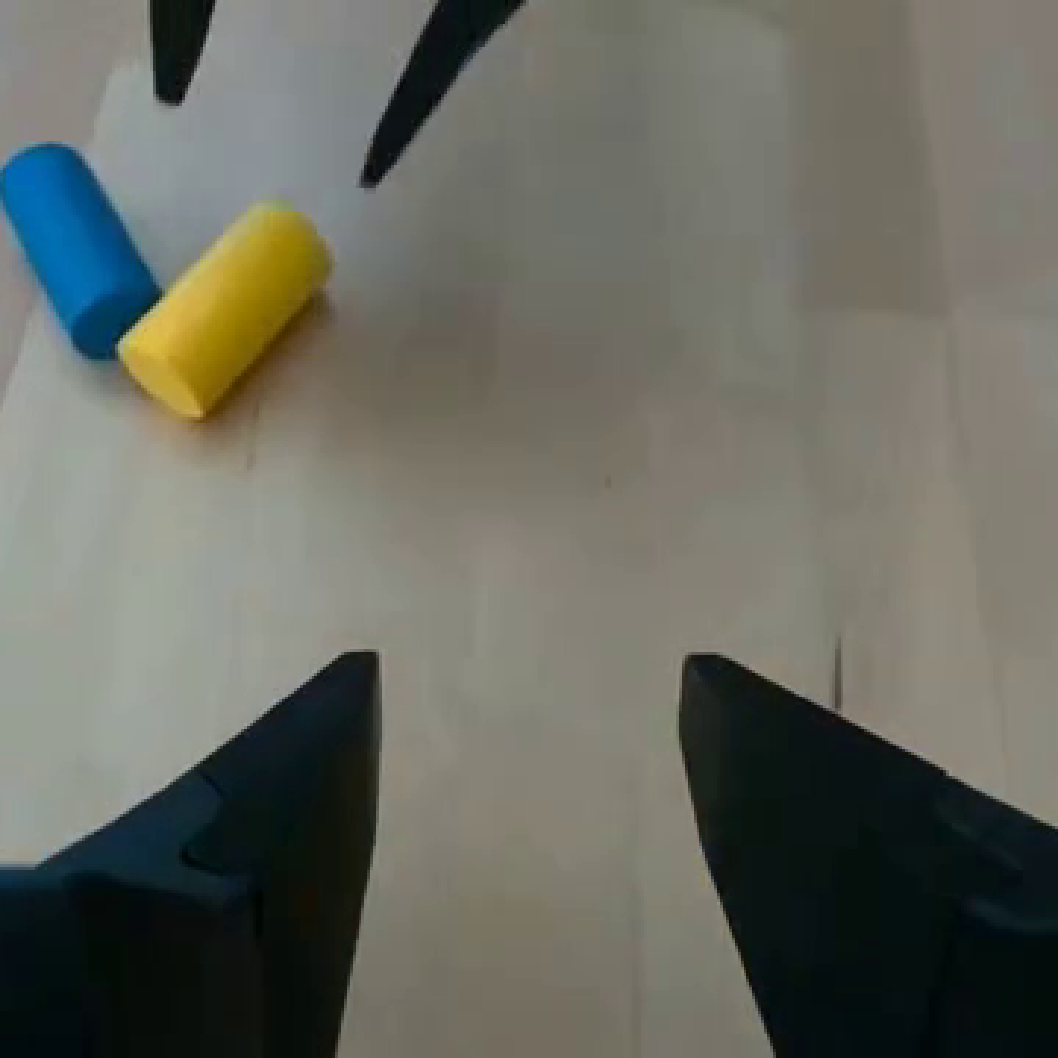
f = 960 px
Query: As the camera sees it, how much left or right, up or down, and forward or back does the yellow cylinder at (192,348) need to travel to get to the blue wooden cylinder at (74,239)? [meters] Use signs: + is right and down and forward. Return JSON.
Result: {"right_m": -0.035, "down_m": -0.032, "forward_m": 0.009}
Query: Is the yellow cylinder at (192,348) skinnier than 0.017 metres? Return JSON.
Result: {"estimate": false}
